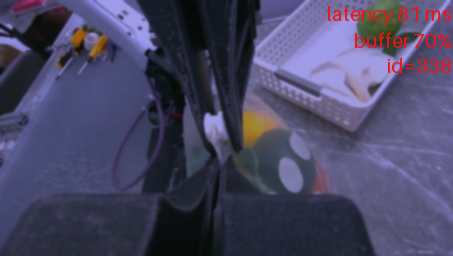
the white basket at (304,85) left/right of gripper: right
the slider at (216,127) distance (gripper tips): 3.3 centimetres
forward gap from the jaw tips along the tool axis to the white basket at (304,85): 18.1 centimetres
